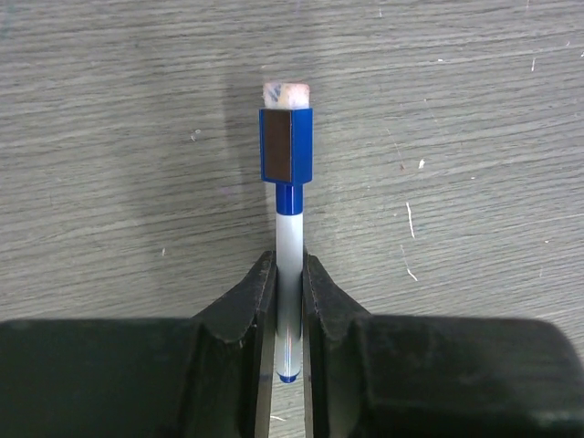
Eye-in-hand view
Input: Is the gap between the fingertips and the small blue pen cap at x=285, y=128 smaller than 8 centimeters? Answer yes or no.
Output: yes
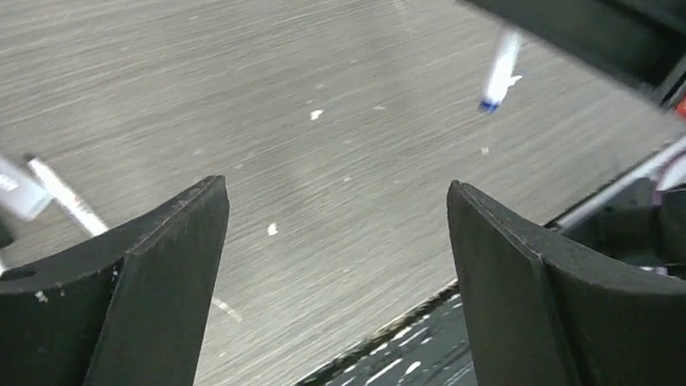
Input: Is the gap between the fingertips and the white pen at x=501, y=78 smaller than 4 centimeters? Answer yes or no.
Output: no
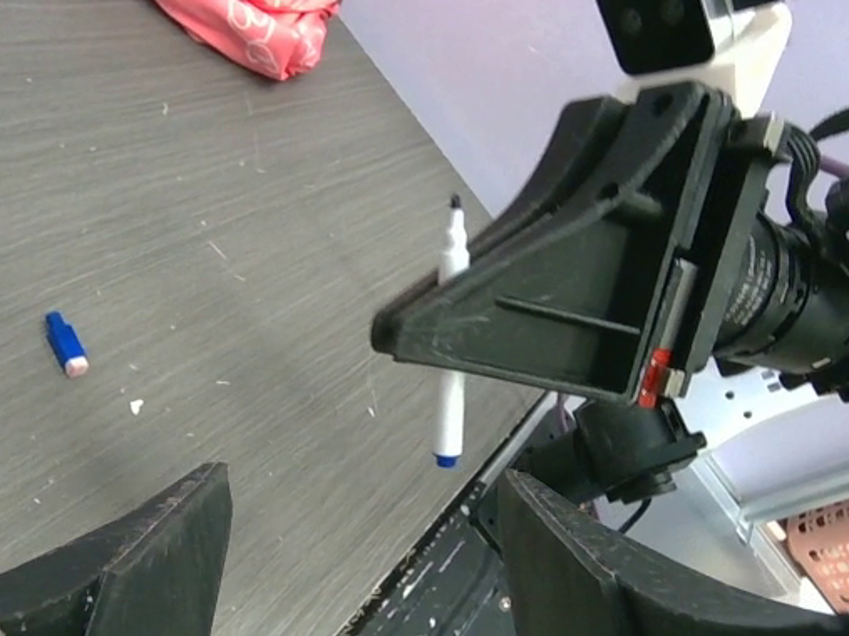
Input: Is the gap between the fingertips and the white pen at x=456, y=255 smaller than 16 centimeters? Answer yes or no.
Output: yes
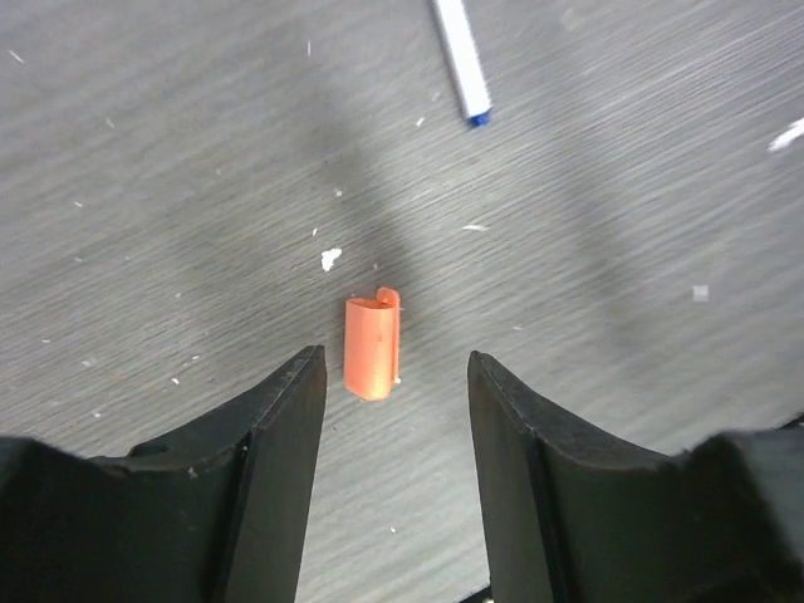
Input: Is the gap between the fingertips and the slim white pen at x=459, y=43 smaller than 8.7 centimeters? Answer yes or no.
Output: no
